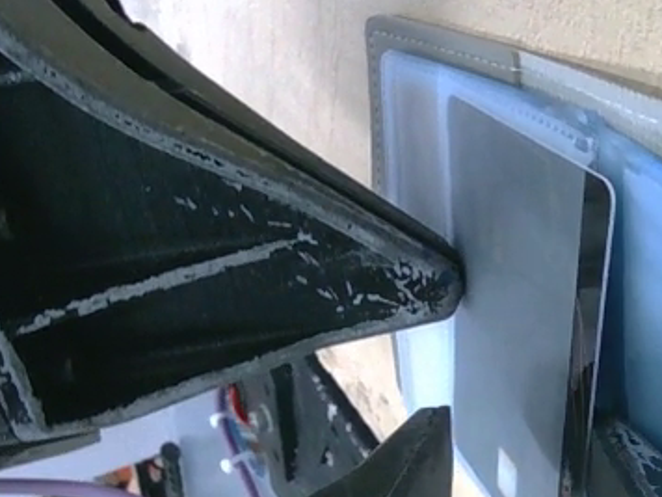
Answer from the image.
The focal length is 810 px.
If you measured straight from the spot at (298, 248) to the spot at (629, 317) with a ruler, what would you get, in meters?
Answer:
roughly 0.065 m
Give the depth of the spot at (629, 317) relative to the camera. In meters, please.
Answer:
About 0.117 m from the camera.
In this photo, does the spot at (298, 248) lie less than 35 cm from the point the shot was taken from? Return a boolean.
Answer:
True
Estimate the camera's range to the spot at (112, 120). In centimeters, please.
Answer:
13.5 cm.
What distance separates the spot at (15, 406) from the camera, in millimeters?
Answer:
Its depth is about 151 mm.
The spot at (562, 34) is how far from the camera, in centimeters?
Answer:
Depth: 13.1 cm.
